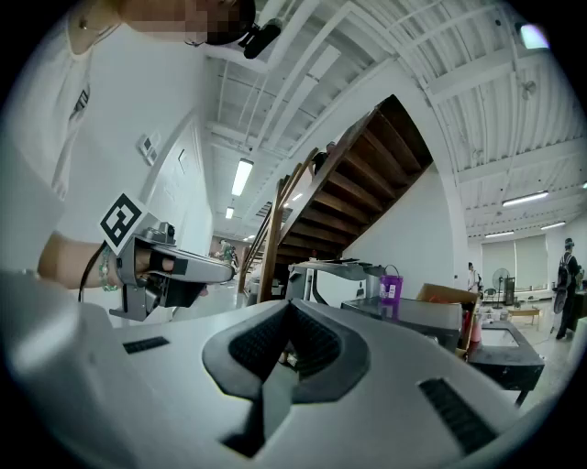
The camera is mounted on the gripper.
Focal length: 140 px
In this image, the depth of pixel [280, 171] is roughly 221.1 cm.
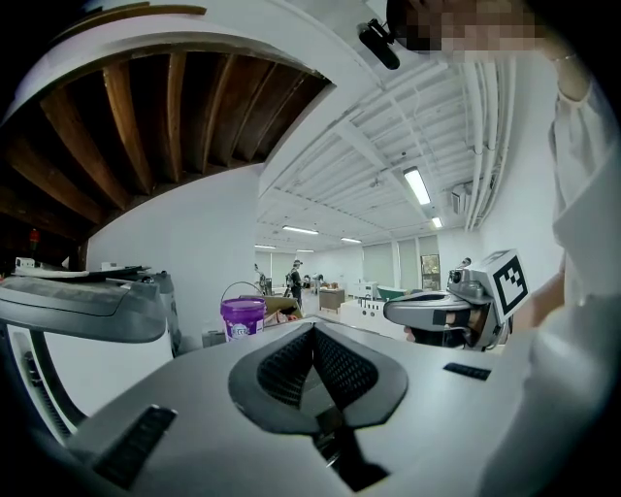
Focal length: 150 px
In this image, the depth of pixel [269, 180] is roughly 188.9 cm.
